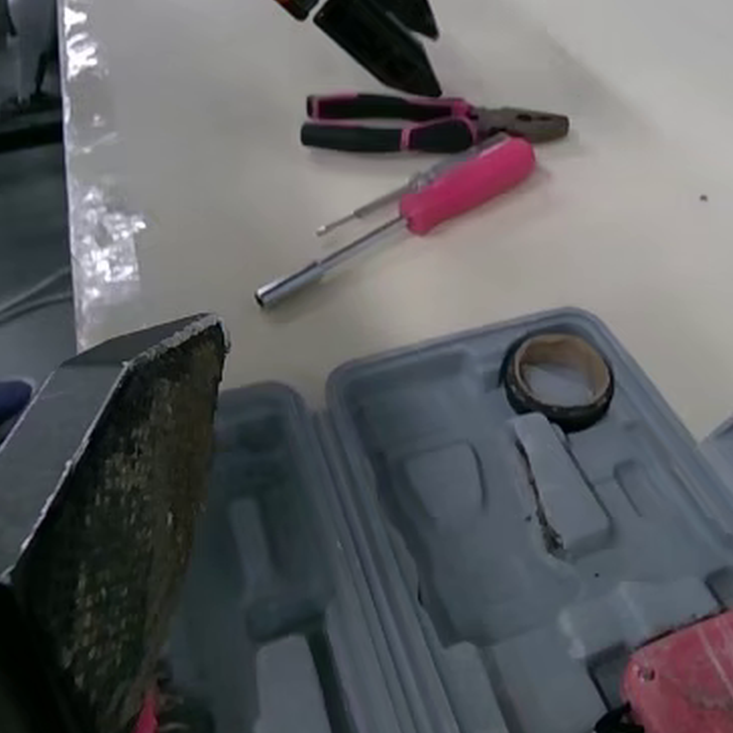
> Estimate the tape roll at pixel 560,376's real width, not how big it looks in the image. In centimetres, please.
It measures about 4.3 centimetres.
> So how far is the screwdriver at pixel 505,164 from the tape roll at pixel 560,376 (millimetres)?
roughly 137 millimetres
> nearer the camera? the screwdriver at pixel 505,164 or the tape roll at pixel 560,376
Going with the tape roll.
